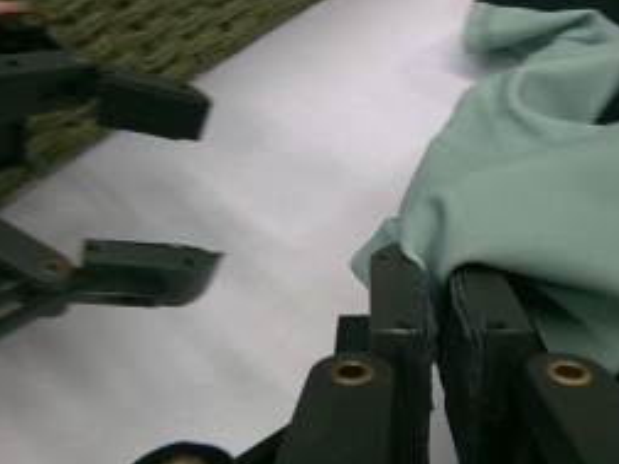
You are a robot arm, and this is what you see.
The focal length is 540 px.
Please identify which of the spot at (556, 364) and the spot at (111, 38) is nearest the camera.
the spot at (556, 364)
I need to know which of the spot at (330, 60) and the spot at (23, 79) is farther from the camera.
the spot at (330, 60)
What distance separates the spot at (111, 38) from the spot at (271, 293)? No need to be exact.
approx. 154 millimeters
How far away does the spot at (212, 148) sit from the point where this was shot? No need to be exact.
approx. 285 millimeters
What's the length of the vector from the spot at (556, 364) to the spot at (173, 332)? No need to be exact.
approx. 180 millimeters
